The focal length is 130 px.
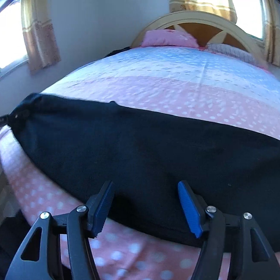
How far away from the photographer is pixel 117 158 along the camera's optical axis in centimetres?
14.4

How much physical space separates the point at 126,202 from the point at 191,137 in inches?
4.16

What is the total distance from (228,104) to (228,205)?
0.216 m

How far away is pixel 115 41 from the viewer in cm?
161.4

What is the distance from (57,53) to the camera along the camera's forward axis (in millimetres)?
1034

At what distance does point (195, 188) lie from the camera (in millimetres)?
110

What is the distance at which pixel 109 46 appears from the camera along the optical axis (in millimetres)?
1698

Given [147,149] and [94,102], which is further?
[94,102]

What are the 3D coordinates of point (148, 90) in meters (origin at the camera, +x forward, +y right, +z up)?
(0.293, 0.020, 0.116)

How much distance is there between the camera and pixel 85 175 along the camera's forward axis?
0.443 ft

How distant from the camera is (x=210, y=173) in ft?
0.382

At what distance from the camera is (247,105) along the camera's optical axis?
0.729ft

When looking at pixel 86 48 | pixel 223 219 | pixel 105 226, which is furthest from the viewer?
pixel 86 48

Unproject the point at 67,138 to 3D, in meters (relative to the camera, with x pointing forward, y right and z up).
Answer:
(0.183, -0.113, 0.003)

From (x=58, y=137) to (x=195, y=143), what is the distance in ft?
0.671

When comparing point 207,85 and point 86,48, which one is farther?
point 86,48

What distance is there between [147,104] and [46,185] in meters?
0.218
